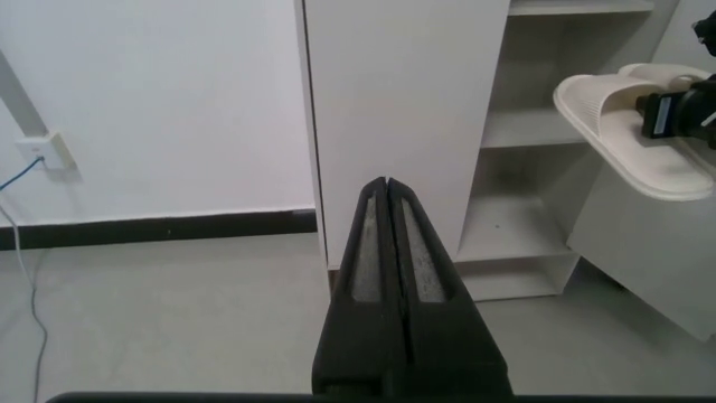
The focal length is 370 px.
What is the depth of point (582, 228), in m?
0.57
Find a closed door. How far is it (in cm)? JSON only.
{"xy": [403, 101], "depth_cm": 42.0}
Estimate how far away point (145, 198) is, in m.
0.73
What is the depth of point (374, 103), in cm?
41.8
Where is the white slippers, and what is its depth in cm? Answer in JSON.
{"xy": [628, 123], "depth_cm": 32.9}
